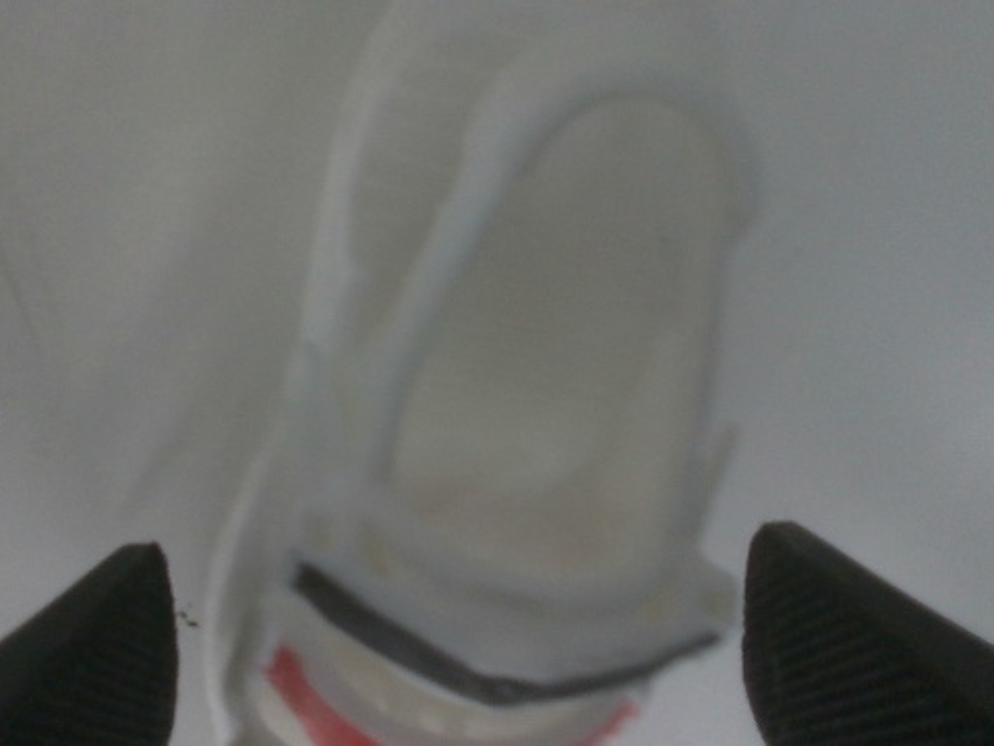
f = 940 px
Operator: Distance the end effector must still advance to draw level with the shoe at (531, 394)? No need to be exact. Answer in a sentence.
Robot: The forward distance from the fingertips along the gripper's axis to the shoe at (531, 394) is 3 centimetres.
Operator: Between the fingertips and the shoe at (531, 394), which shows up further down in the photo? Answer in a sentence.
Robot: The fingertips are further down in the photo.
